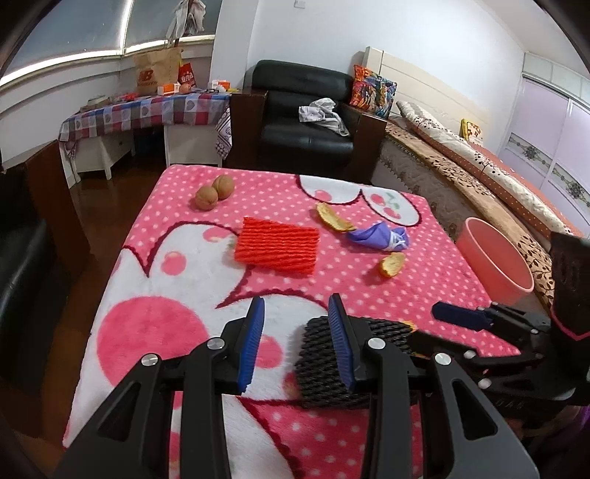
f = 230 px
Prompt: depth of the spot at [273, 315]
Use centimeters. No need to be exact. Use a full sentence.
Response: The depth of the spot at [273, 315] is 20 cm.

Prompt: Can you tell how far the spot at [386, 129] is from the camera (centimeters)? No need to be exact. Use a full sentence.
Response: The spot at [386, 129] sits 123 cm from the camera.

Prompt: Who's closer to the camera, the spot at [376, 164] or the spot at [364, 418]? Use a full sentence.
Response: Of the spot at [364, 418] and the spot at [376, 164], the one nearer the lens is the spot at [364, 418].

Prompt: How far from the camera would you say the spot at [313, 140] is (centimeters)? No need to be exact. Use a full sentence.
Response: From the viewpoint of this photo, the spot at [313, 140] is 119 cm away.

